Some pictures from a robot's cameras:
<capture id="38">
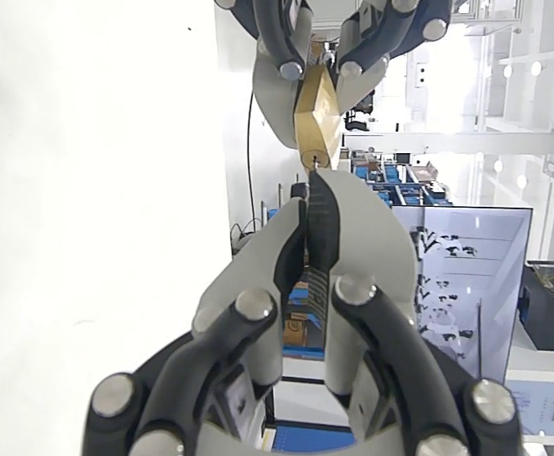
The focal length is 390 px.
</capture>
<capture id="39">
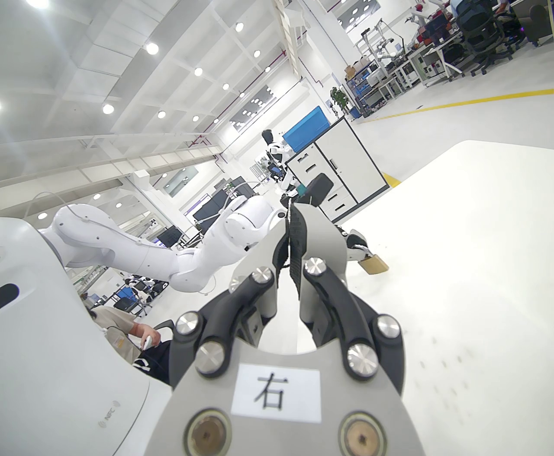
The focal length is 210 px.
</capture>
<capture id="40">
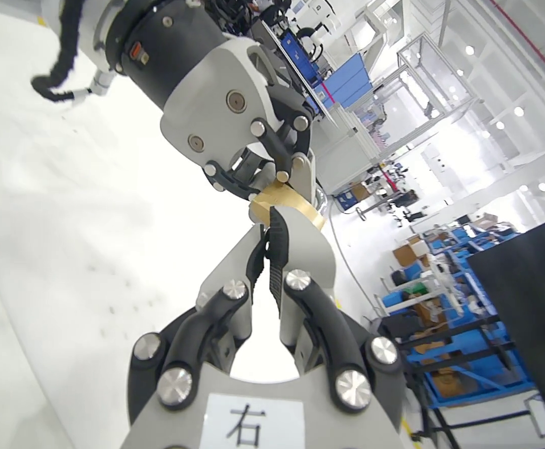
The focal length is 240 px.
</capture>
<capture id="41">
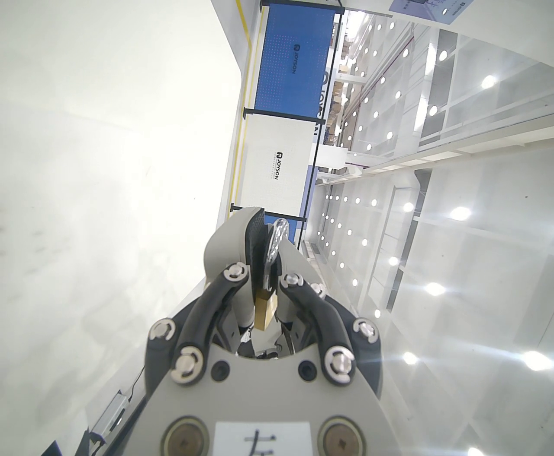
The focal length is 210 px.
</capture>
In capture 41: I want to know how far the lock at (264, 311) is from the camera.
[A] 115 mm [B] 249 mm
[A] 115 mm

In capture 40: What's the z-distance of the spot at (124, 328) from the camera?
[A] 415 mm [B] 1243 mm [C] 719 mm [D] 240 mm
[D] 240 mm

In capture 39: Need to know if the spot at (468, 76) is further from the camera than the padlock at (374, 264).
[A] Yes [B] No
[A] Yes

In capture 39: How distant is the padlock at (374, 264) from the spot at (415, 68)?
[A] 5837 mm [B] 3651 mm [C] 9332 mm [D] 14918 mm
[A] 5837 mm

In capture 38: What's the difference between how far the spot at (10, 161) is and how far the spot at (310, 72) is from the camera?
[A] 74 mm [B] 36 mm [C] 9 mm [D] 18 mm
[A] 74 mm

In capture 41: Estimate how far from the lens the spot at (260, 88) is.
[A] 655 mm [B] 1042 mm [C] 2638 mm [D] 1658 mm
[C] 2638 mm

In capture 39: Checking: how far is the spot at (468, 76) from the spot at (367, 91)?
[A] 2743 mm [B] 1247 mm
[A] 2743 mm

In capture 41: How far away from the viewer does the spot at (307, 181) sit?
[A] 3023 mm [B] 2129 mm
[A] 3023 mm

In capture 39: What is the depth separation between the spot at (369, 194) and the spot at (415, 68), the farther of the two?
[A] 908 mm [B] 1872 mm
[B] 1872 mm

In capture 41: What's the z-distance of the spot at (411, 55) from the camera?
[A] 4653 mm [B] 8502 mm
[A] 4653 mm

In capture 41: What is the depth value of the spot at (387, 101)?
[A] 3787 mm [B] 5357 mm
[B] 5357 mm

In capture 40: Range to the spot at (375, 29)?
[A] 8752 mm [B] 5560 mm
[B] 5560 mm

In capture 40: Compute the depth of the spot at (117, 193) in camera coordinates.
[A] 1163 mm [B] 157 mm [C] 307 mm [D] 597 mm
[C] 307 mm

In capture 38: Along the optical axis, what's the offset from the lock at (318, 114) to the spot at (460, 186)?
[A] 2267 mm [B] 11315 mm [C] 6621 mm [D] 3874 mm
[C] 6621 mm

